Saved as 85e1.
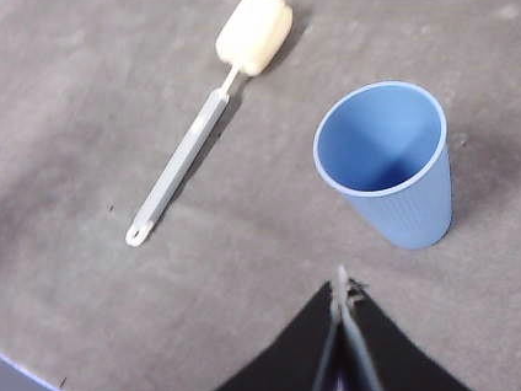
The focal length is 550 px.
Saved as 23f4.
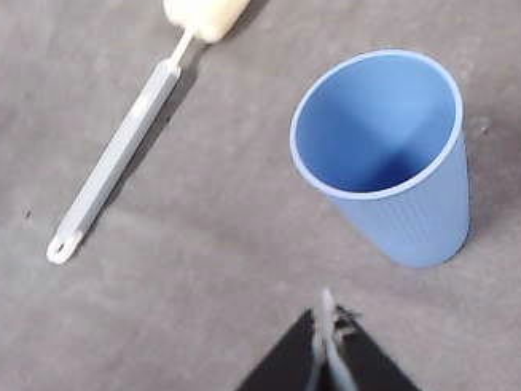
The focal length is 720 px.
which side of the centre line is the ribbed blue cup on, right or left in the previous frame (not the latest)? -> Right.
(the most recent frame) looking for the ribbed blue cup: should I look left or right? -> Right.
